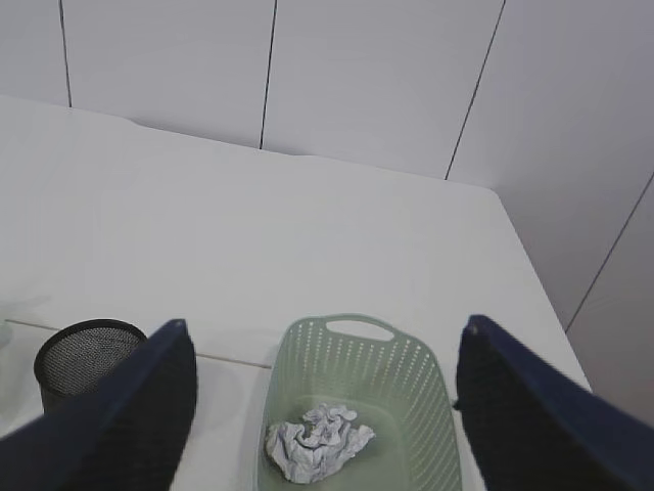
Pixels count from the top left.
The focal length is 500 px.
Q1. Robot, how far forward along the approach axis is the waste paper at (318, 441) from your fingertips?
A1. 217 mm.

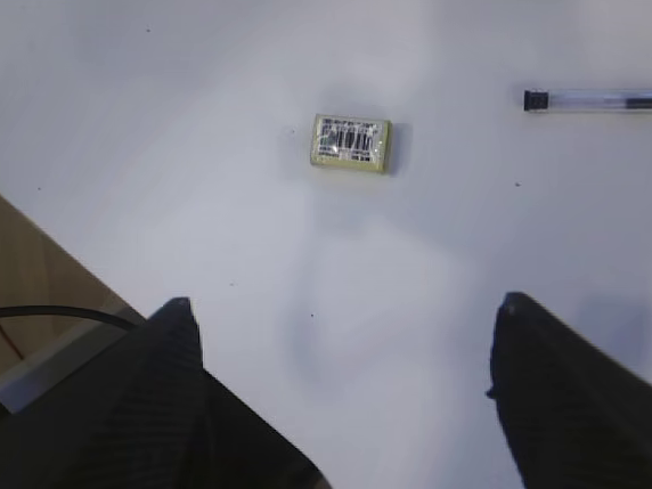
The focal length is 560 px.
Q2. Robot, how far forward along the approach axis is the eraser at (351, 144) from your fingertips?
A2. 117 mm.

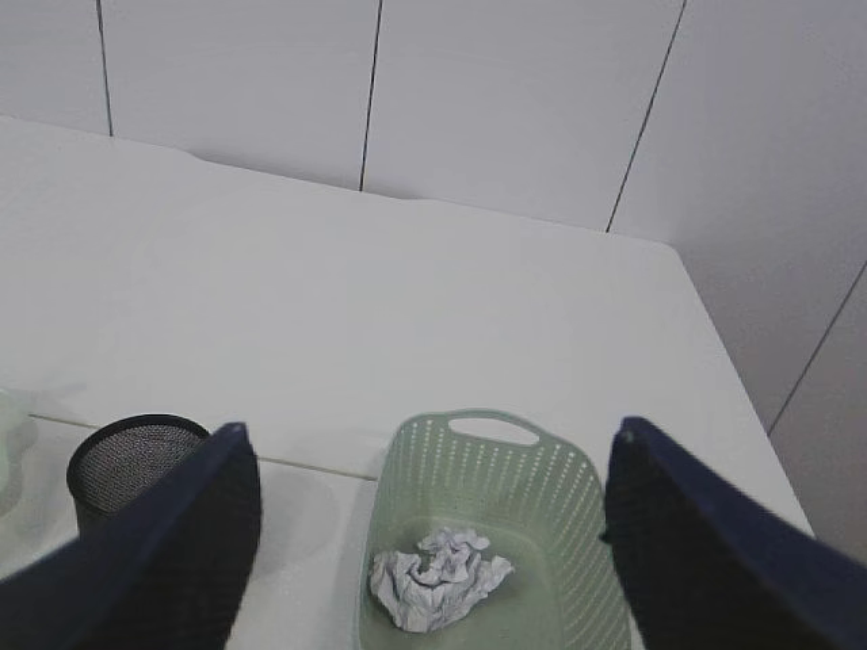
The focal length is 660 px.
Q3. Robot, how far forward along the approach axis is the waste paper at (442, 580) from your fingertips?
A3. 218 mm.

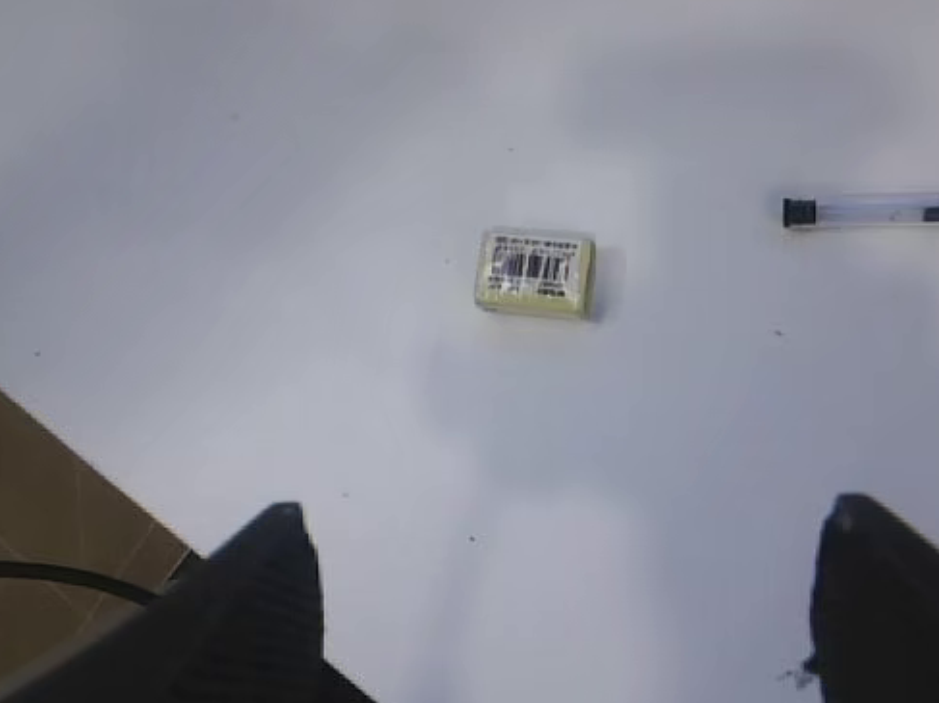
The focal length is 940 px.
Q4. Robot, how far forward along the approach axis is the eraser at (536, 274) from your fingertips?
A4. 147 mm.

